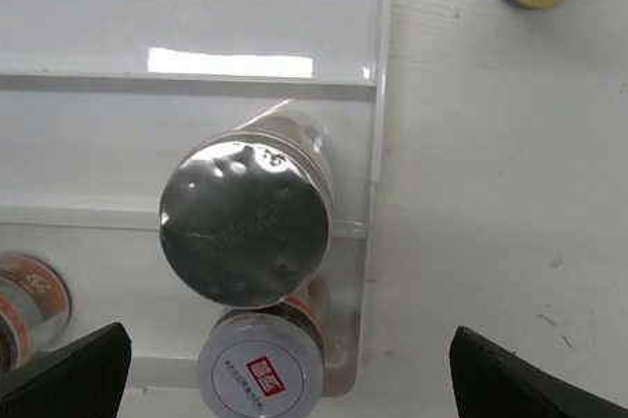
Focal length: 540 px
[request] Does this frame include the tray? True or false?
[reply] true
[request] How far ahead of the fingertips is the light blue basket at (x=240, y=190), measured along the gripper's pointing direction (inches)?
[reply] not in view
